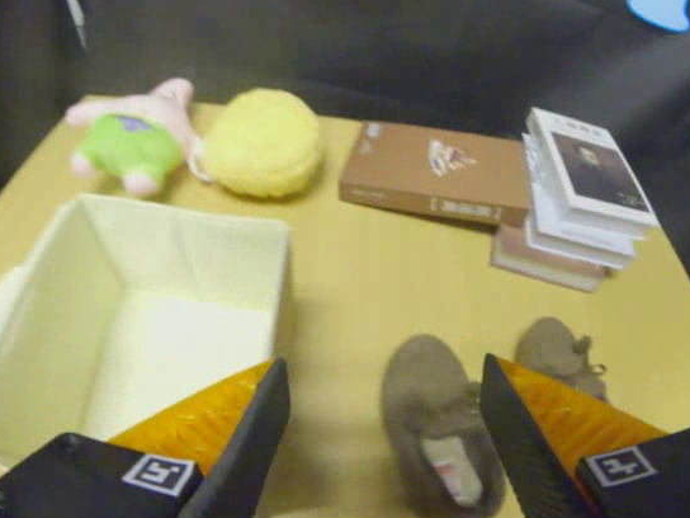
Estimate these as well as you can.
- shallower of the storage box near (140, 309) and the brown book near (421, 169): storage box
- the brown book near (421, 169) real-world length (centimetres): 26.7
- point-to-point distance the brown book near (421, 169)–the storage box near (140, 309) (centimetres): 42.6
